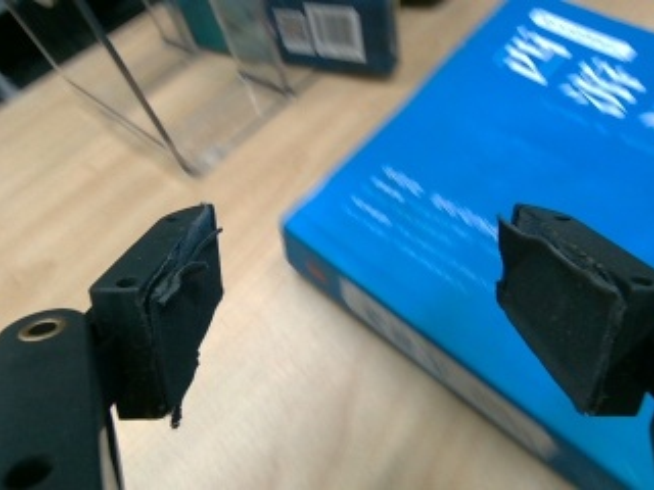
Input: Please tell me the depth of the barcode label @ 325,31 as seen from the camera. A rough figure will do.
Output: 0.26 m.
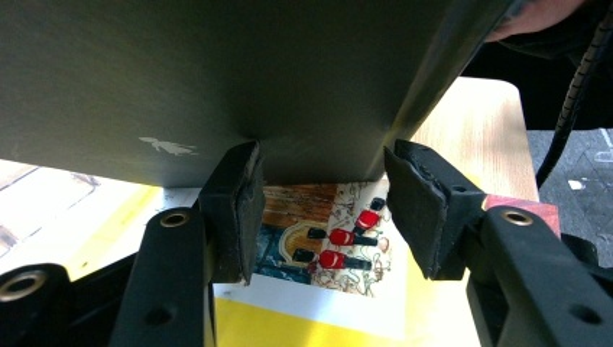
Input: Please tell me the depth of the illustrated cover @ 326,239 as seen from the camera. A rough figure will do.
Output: 0.18 m.
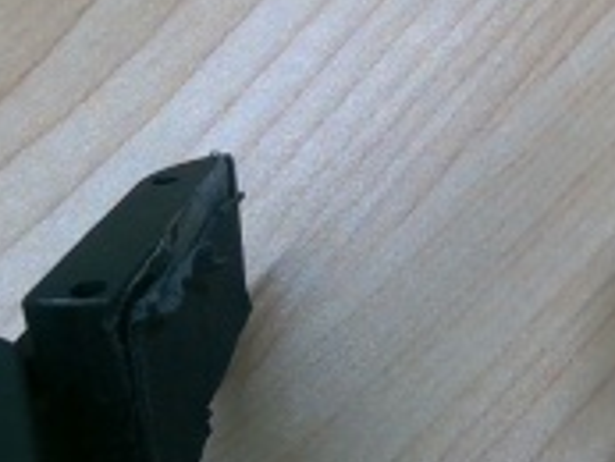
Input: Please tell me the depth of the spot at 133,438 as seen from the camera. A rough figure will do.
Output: 0.07 m.
